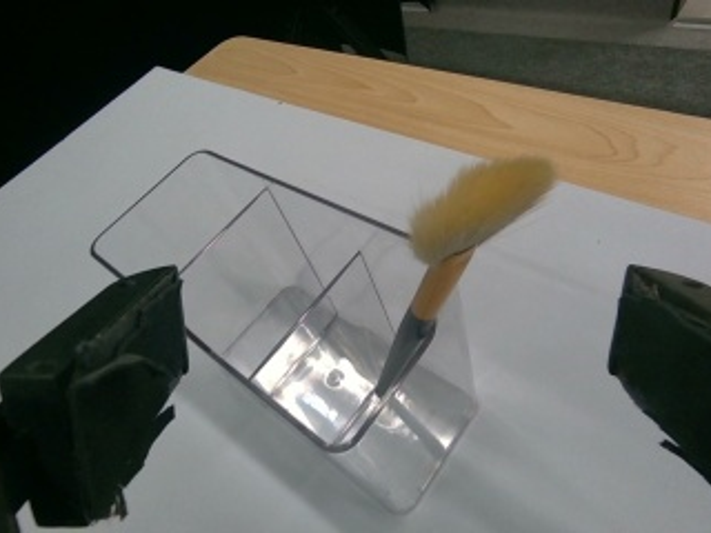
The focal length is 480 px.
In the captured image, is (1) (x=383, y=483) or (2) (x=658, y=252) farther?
(2) (x=658, y=252)

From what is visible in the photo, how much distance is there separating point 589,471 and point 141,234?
0.197 m

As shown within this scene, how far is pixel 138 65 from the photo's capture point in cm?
102.6

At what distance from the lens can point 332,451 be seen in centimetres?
12.5

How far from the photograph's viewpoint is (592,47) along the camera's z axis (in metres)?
1.352

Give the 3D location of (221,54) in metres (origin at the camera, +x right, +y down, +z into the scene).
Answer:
(-0.148, -0.234, 0.529)

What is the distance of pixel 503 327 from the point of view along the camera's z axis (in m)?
0.227

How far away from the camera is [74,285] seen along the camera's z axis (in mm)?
330

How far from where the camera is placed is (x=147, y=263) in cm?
19.4

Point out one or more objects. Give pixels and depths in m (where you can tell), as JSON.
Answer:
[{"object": "make-up brush", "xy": [445, 276], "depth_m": 0.105}, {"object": "clear plastic organiser", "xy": [216, 256]}]

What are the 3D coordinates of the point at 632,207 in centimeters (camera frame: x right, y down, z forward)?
(14.1, -3.0, 24.6)

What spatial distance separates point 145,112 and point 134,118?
1.2cm

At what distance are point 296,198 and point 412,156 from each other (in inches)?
6.50

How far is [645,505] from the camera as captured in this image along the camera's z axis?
0.564 ft

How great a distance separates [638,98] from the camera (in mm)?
1193

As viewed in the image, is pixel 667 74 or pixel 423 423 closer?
pixel 423 423

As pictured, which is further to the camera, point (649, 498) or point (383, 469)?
point (649, 498)

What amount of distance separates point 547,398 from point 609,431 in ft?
0.083
